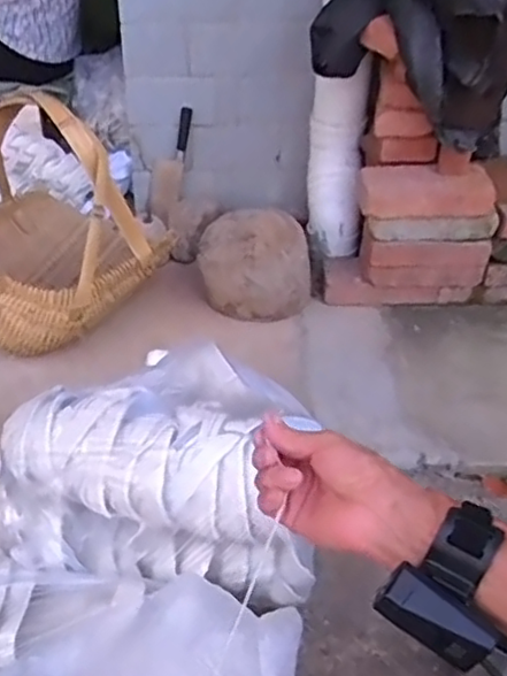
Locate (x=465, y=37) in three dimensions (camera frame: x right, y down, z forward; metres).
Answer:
(0.340, -0.487, 1.254)

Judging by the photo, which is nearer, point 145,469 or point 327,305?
point 145,469

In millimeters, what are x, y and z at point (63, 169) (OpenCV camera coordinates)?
(-476, -413, 1744)

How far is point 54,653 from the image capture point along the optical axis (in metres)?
0.715

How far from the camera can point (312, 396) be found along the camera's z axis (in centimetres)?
138.2

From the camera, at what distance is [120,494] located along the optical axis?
0.873 meters

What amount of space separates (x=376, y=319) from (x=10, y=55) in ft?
3.769

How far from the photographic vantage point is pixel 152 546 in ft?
2.907

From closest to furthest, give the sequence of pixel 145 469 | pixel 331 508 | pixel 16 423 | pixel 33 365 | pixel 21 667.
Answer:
pixel 331 508 → pixel 21 667 → pixel 145 469 → pixel 16 423 → pixel 33 365

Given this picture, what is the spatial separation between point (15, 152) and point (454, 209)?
41.10 inches

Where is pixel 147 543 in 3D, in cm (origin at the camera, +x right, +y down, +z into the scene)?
(-14.0, 27.2, 88.9)

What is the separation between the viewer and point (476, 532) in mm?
451

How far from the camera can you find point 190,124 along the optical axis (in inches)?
66.78

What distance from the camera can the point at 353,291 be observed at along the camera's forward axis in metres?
1.567

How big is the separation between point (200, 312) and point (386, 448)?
489mm

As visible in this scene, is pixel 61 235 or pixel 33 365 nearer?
pixel 33 365

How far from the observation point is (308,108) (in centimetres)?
163.3

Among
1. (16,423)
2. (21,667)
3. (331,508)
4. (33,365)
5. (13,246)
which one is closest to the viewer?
(331,508)

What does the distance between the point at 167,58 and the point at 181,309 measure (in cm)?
57.5

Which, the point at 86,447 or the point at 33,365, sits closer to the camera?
the point at 86,447

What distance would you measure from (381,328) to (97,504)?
79.5 centimetres

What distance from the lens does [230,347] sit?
1.461m

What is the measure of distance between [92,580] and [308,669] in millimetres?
333
